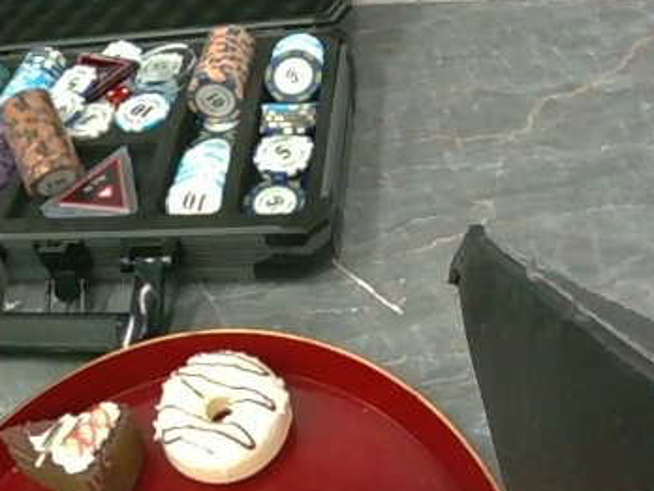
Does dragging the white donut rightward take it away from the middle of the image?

no

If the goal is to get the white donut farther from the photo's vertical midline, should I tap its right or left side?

right

